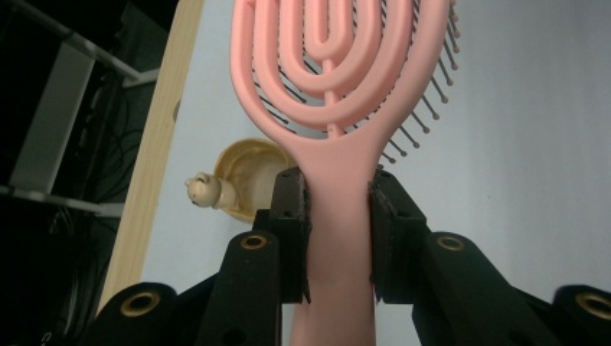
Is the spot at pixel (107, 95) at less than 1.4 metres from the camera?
no
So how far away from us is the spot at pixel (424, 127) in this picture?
0.273 metres
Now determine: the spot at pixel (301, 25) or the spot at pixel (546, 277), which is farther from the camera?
the spot at pixel (546, 277)
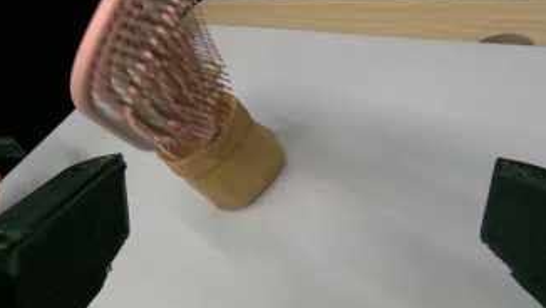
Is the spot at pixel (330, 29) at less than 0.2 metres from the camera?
no
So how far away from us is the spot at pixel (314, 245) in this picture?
0.265 metres
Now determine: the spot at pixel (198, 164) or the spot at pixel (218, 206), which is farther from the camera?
the spot at pixel (218, 206)
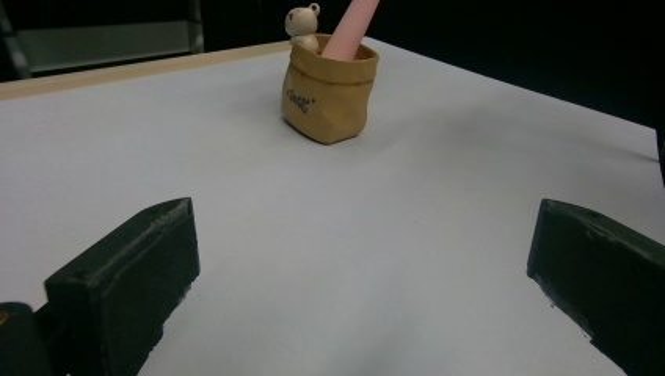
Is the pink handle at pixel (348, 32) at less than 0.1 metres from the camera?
no
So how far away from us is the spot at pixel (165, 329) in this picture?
0.156 metres
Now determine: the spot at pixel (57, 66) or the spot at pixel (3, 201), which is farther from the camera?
the spot at pixel (57, 66)
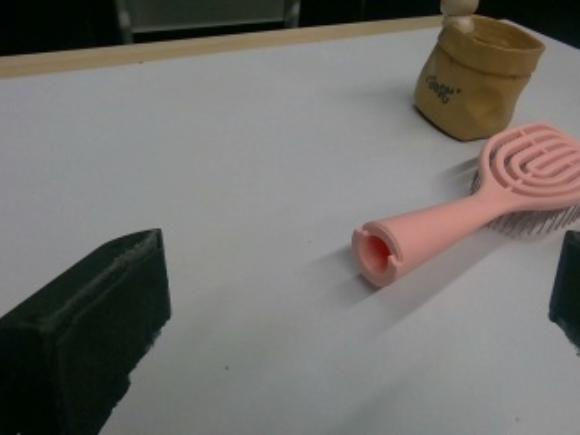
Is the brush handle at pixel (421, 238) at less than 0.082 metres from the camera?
no
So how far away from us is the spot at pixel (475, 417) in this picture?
0.155 metres
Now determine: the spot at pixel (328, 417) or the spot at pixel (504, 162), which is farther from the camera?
the spot at pixel (504, 162)
